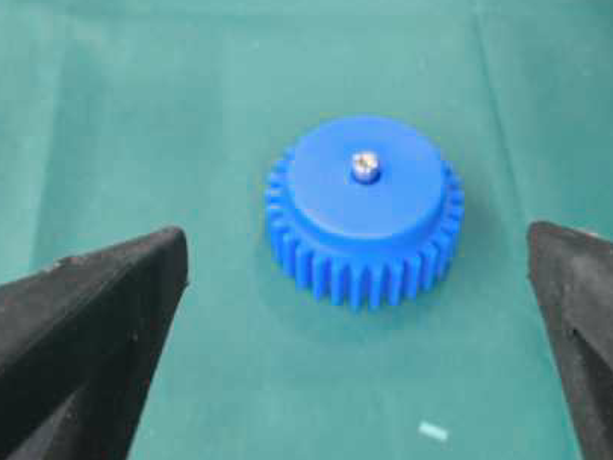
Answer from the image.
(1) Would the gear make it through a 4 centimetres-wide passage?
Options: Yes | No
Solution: No
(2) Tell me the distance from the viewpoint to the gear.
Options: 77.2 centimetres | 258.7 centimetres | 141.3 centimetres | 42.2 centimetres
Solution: 42.2 centimetres
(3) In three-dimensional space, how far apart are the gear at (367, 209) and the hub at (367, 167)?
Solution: 2.0 centimetres.
